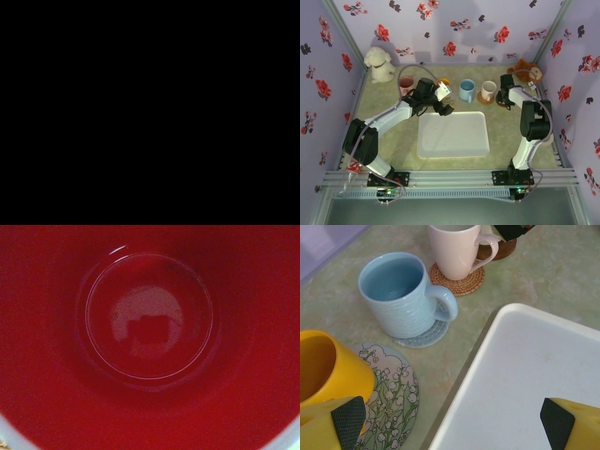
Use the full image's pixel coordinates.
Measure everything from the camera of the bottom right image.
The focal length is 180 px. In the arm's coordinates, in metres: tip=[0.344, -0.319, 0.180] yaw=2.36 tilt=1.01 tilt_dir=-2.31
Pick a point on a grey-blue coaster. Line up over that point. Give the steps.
Grey-blue coaster: pixel (424, 335)
Going straight down, the gripper lands at: (461, 420)
Gap right in the image ≈ -0.057 m
Gap up in the image ≈ 0.123 m
Image right, in the arm's axes = (cos(yaw), sin(yaw)) = (cos(2.36), sin(2.36)) = (-0.710, 0.704)
Image up, in the arm's axes = (-sin(yaw), cos(yaw)) = (-0.704, -0.710)
Move = gap right · image right + gap up · image up = -0.057 · (-0.710, 0.704) + 0.123 · (-0.704, -0.710) = (-0.046, -0.127) m
Target = tip + move = (0.344, -0.319) + (-0.046, -0.127) = (0.298, -0.446) m
Length of the move = √((-0.046)² + (-0.127)²) = 0.135 m
Lined up to begin with (within 0.02 m)? 0.135 ≥ 0.02, so no
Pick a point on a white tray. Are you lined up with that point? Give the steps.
White tray: pixel (543, 379)
Going straight down, the gripper lands at: (461, 420)
Gap right in the image ≈ 0.114 m
Gap up in the image ≈ 0.051 m
Image right, in the arm's axes = (cos(yaw), sin(yaw)) = (cos(2.36), sin(2.36)) = (-0.710, 0.704)
Image up, in the arm's axes = (-sin(yaw), cos(yaw)) = (-0.704, -0.710)
Move = gap right · image right + gap up · image up = 0.114 · (-0.710, 0.704) + 0.051 · (-0.704, -0.710) = (-0.117, 0.044) m
Target = tip + move = (0.344, -0.319) + (-0.117, 0.044) = (0.227, -0.275) m
Length of the move = √((-0.117)² + 0.044²) = 0.125 m
Lined up (within 0.02 m)? 0.125 ≥ 0.02, so no
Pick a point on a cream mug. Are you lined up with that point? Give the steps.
Cream mug: pixel (457, 248)
Going straight down, the gripper lands at: (461, 420)
Gap right in the image ≈ 0.000 m
Gap up in the image ≈ 0.221 m
Image right, in the arm's axes = (cos(yaw), sin(yaw)) = (cos(2.36), sin(2.36)) = (-0.710, 0.704)
Image up, in the arm's axes = (-sin(yaw), cos(yaw)) = (-0.704, -0.710)
Move = gap right · image right + gap up · image up = 0.000 · (-0.710, 0.704) + 0.221 · (-0.704, -0.710) = (-0.156, -0.157) m
Target = tip + move = (0.344, -0.319) + (-0.156, -0.157) = (0.188, -0.476) m
Length of the move = √((-0.156)² + (-0.157)²) = 0.221 m
Lined up (within 0.02 m)? 0.221 ≥ 0.02, so no
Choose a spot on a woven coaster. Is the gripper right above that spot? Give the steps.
Woven coaster: pixel (461, 283)
Going straight down, the gripper lands at: (461, 420)
Gap right in the image ≈ 0.004 m
Gap up in the image ≈ 0.230 m
Image right, in the arm's axes = (cos(yaw), sin(yaw)) = (cos(2.36), sin(2.36)) = (-0.710, 0.704)
Image up, in the arm's axes = (-sin(yaw), cos(yaw)) = (-0.704, -0.710)
Move = gap right · image right + gap up · image up = 0.004 · (-0.710, 0.704) + 0.230 · (-0.704, -0.710) = (-0.165, -0.160) m
Target = tip + move = (0.344, -0.319) + (-0.165, -0.160) = (0.179, -0.479) m
Length of the move = √((-0.165)² + (-0.160)²) = 0.230 m
Lined up (within 0.02 m)? 0.230 ≥ 0.02, so no
